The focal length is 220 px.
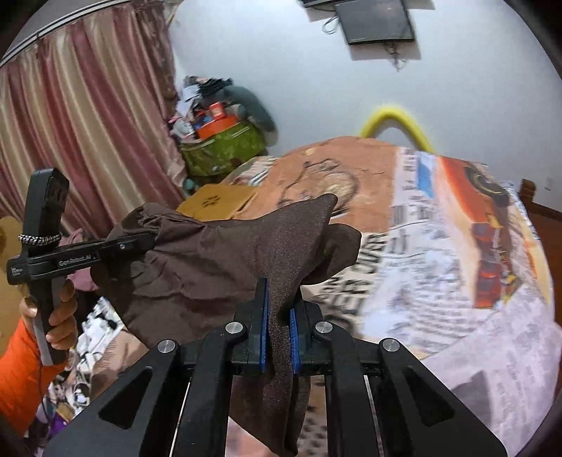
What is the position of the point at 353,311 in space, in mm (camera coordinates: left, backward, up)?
(-95, -237, -92)

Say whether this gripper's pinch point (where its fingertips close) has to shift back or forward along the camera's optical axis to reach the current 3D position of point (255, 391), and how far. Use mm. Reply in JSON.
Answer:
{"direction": "back", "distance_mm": 40}

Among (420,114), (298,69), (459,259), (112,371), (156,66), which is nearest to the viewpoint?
(459,259)

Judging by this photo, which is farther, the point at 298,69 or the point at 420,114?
the point at 298,69

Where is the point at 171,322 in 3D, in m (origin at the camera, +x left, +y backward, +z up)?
(0.091, -0.165, -0.077)

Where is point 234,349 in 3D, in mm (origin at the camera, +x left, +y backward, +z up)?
(14, -70, -41)

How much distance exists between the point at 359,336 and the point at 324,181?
0.441 m

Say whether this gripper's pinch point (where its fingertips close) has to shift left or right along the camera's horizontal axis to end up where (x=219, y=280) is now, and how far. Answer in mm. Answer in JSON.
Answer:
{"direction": "left", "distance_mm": 46}

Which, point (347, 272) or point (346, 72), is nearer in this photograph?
point (347, 272)

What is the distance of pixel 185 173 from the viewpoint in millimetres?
1694

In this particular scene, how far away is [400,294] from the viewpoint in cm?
23.4

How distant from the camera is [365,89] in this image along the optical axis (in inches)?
39.03

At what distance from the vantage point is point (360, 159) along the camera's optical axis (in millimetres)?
568

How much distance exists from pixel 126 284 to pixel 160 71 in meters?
2.091

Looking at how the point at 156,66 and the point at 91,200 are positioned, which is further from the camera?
the point at 156,66

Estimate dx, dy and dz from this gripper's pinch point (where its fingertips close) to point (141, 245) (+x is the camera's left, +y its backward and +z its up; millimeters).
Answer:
(141, -69, 25)

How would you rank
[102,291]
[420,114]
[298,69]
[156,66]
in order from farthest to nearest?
[156,66] → [298,69] → [420,114] → [102,291]

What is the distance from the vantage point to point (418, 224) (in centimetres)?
31.9

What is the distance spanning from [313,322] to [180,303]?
0.134 metres

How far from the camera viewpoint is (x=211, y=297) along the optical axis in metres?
0.166

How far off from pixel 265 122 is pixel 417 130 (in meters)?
1.066

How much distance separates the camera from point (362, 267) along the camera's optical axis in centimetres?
30.3

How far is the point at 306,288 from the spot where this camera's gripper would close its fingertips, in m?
0.185

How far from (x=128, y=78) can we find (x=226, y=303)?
2.038 meters

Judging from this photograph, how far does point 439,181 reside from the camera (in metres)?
0.414

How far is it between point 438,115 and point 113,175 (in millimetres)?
2162

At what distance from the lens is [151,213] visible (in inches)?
8.66
